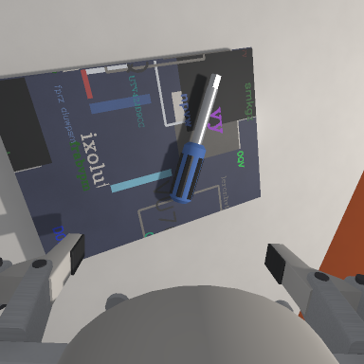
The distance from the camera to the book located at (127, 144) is 18.3 centimetres.
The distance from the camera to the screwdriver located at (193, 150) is 18.8 centimetres.
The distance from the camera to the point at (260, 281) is 31.0 centimetres.
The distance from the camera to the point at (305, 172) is 29.8 centimetres.
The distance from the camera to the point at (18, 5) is 15.2 centimetres.
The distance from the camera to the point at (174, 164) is 20.3 centimetres.
